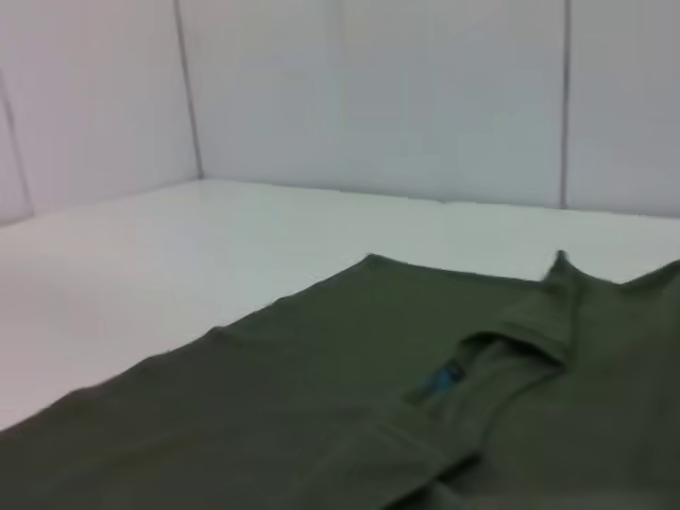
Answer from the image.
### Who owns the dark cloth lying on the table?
I can't tell from the photo who owns it.

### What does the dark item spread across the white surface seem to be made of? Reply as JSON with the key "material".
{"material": "fabric"}

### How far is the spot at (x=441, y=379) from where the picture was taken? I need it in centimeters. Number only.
47.2

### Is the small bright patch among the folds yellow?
No, it's blue.

